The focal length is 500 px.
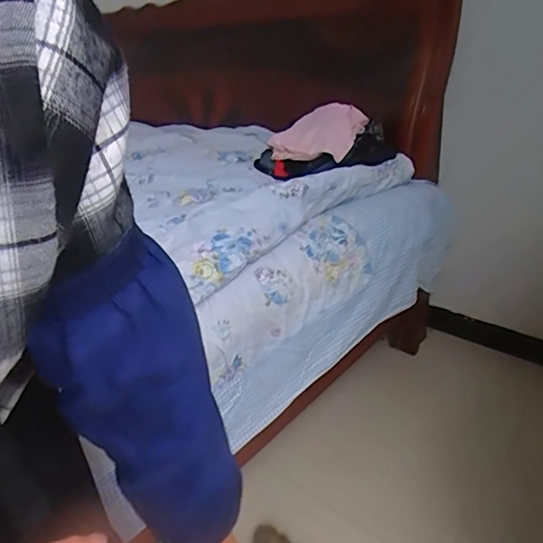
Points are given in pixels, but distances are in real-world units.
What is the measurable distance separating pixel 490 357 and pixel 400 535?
744mm

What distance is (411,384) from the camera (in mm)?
1566

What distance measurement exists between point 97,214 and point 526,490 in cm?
128.8

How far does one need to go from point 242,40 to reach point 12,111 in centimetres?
179.5

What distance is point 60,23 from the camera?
190 mm

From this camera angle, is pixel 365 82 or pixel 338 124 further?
pixel 365 82

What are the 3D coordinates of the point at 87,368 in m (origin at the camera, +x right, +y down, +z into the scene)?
(-0.109, 0.058, 0.295)

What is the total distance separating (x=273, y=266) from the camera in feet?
3.060

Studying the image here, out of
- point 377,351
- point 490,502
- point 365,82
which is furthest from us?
point 377,351

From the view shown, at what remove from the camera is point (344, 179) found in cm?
110.5

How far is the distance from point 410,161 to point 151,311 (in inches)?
45.38

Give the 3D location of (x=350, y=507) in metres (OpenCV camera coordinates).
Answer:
(0.182, 0.542, 1.141)

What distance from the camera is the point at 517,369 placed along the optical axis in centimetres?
155.3

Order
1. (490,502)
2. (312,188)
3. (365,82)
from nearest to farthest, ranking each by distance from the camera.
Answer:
(312,188)
(490,502)
(365,82)

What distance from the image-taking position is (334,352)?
1.091 metres

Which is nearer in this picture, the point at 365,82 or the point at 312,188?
the point at 312,188

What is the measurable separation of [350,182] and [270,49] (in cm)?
85.4

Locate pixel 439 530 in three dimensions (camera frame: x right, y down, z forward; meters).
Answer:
(0.376, 0.577, 1.108)

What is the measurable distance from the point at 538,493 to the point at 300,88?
132.9 centimetres

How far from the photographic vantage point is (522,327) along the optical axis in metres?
1.680

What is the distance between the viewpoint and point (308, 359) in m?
1.038

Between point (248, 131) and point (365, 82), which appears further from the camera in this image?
point (248, 131)

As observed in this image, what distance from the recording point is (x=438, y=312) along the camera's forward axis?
1.740 metres
